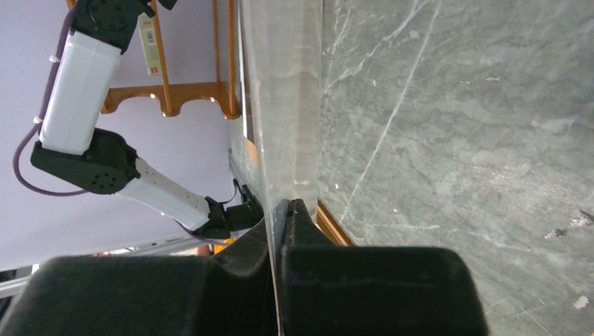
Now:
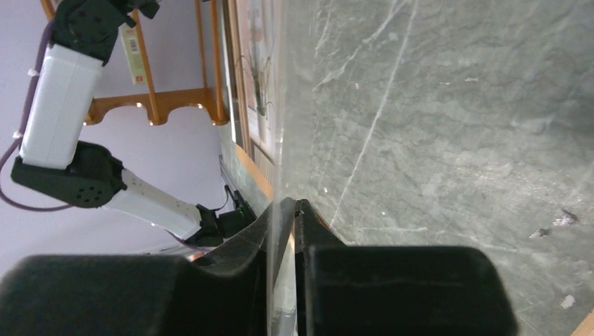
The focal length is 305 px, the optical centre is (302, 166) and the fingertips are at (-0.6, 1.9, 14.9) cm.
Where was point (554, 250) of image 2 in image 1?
[569, 251]
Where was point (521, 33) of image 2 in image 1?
[547, 34]
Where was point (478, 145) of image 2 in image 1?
[496, 145]
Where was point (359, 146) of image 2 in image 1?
[374, 143]
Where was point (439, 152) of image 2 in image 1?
[456, 151]
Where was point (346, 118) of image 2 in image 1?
[361, 115]
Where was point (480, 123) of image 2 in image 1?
[500, 123]
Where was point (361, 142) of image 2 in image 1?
[375, 139]
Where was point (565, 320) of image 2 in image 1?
[577, 321]
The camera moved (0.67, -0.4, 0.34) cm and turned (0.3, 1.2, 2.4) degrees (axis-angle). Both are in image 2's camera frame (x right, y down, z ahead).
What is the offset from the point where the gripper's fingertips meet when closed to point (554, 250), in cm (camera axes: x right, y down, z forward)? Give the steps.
Match in image 1: (569, 251)
Lens distortion: small
Corrected for the turn = (569, 251) rotated by (-0.3, -1.2, -2.4) degrees = (562, 240)
Parallax in y = 240 − 250 = -10 px
Pixels from centre = 240 − 166 = 74 px
Depth = (focal length × move down − pixels from centre × move ahead) / parallax = (305 × (-0.4) − 74 × 0.34) / (-10) = (-122 − 25.16) / (-10) = -147.16 / (-10) = 14.7 cm
Right of the camera ≈ 12.3 cm
Down from the camera ≈ 4.1 cm
Offset = (right, down, depth) − fingertips = (12.3, 4.1, 14.7) − (-0.6, 1.9, 14.9) = (12.9, 2.2, -0.2) cm
If I closed now, would that point be between the fingertips? no
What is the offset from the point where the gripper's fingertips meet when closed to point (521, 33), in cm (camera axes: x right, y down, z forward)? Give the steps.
Match in image 1: (547, 34)
Lens distortion: small
Corrected for the turn = (547, 34) rotated by (-0.3, -1.2, -2.4) degrees = (531, 28)
Parallax in x = 531 − 521 = 10 px
Pixels from centre = 531 − 302 = 229 px
Depth = (focal length × move right − pixels from centre × move ahead) / parallax = (305 × 0.67 − 229 × 0.34) / 10 = (204.35 − 77.86) / 10 = 126.49 / 10 = 12.6 cm
Right of the camera ≈ 9.2 cm
Down from the camera ≈ -5.6 cm
Offset = (right, down, depth) − fingertips = (9.2, -5.6, 12.6) − (-0.6, 1.9, 14.9) = (9.8, -7.5, -2.3) cm
If I closed now, would that point be between the fingertips? no
